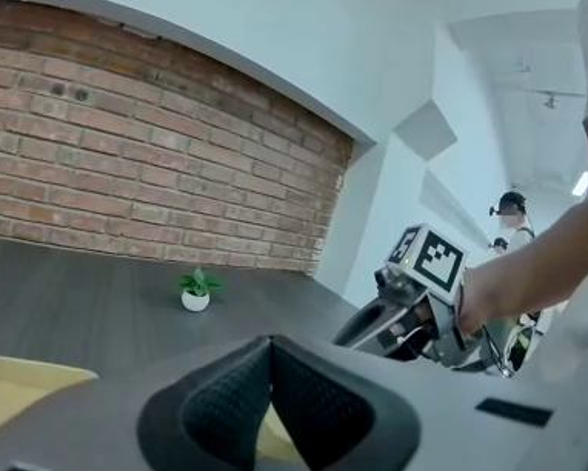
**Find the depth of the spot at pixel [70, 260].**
Roughly 448 mm

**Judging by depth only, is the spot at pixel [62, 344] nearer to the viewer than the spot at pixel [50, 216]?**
Yep

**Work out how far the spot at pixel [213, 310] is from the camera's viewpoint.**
Roughly 529 mm

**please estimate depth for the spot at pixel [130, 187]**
Roughly 570 mm

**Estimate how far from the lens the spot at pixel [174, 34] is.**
Roughly 444 mm

